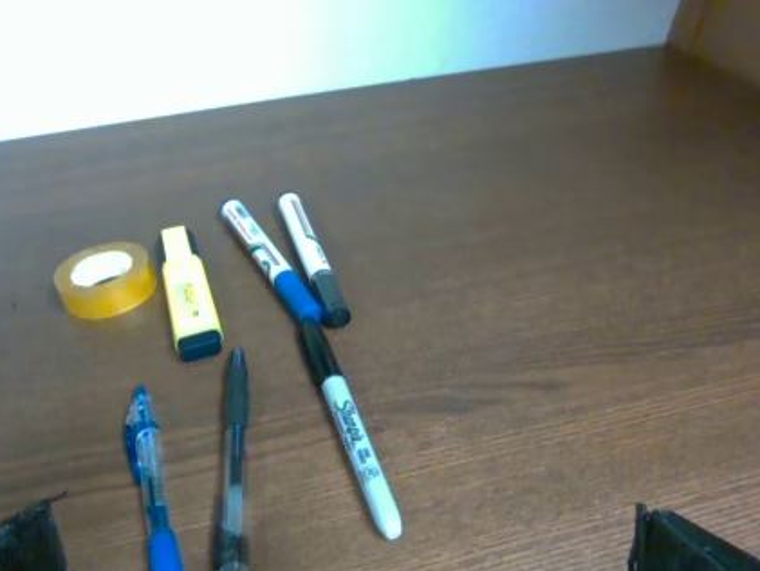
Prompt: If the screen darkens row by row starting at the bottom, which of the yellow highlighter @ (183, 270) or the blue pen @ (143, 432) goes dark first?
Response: the blue pen

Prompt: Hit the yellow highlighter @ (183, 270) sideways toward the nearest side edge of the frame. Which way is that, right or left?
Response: left

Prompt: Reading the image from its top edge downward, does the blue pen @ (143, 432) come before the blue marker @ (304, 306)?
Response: no

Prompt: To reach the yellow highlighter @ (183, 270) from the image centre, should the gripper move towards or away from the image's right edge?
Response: away from

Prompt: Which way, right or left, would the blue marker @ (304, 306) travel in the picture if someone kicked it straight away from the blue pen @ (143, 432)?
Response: right

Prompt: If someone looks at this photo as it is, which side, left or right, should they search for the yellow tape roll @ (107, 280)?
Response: left

